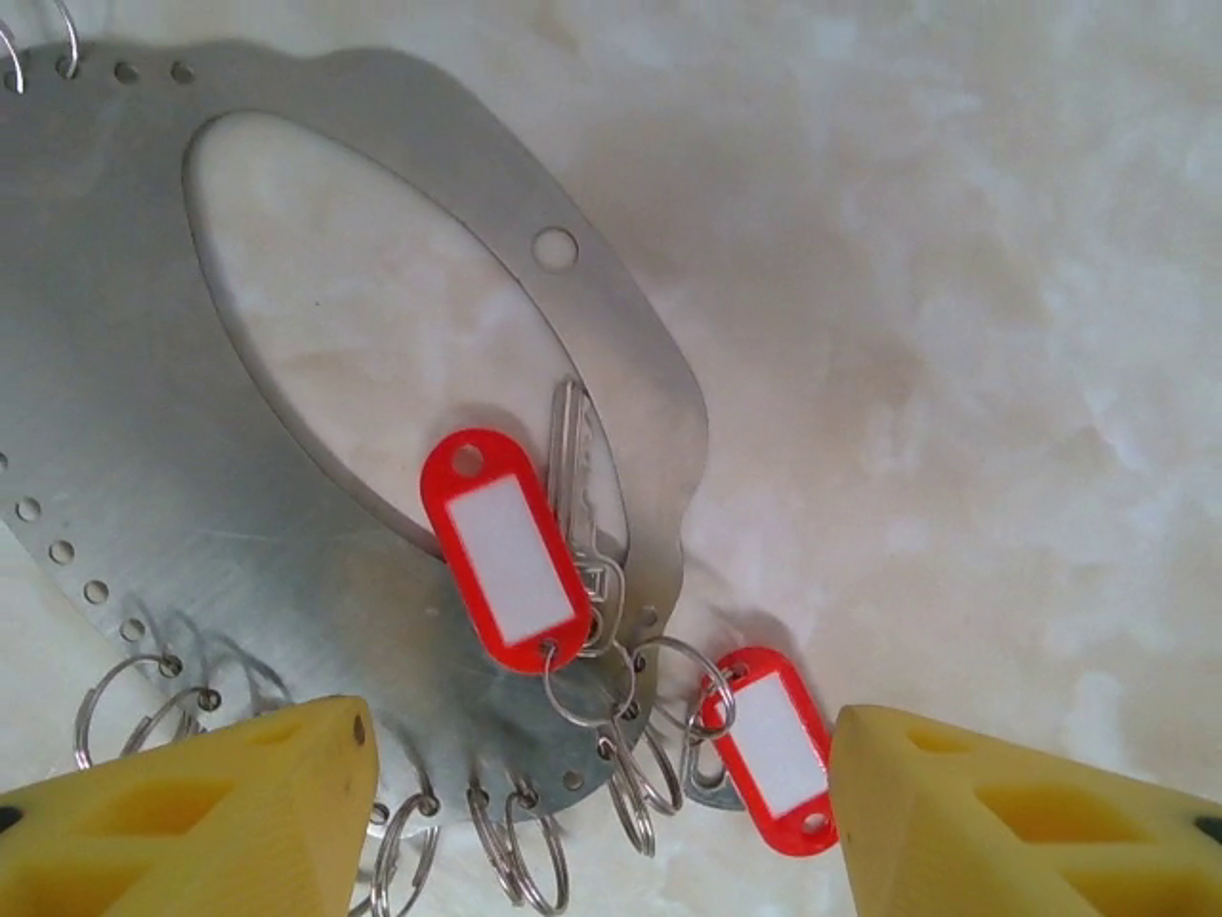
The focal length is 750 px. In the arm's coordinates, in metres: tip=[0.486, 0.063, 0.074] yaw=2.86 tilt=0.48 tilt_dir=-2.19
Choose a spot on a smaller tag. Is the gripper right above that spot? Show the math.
Smaller tag: at (774, 746)
Where the gripper would land: (559, 642)
Error right in the picture ≈ 0.045 m
Error up in the picture ≈ -0.022 m
Picture right, in the arm's axes = (cos(yaw), sin(yaw)) = (cos(2.86), sin(2.86)) = (-0.961, 0.278)
Picture up, in the arm's axes = (-sin(yaw), cos(yaw)) = (-0.278, -0.961)
Move = error right × picture right + error up × picture up = 0.045 × (-0.961, 0.278) + (-0.022) × (-0.278, -0.961) = (-0.037, 0.034) m
Target = tip + move = (0.486, 0.063) + (-0.037, 0.034) = (0.449, 0.097) m
Distance to move = √((-0.037)² + 0.034²) = 0.050 m
Lined up (within 0.02 m)? 0.050 ≥ 0.02, so no
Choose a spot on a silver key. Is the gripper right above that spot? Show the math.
Silver key: at (573, 478)
Where the gripper would land: (559, 642)
Error right in the picture ≈ 0.003 m
Error up in the picture ≈ 0.031 m
Picture right, in the arm's axes = (cos(yaw), sin(yaw)) = (cos(2.86), sin(2.86)) = (-0.961, 0.278)
Picture up, in the arm's axes = (-sin(yaw), cos(yaw)) = (-0.278, -0.961)
Move = error right × picture right + error up × picture up = 0.003 × (-0.961, 0.278) + 0.031 × (-0.278, -0.961) = (-0.012, -0.029) m
Target = tip + move = (0.486, 0.063) + (-0.012, -0.029) = (0.474, 0.034) m
Distance to move = √((-0.012)² + (-0.029)²) = 0.031 m
Lined up (within 0.02 m)? 0.031 ≥ 0.02, so no
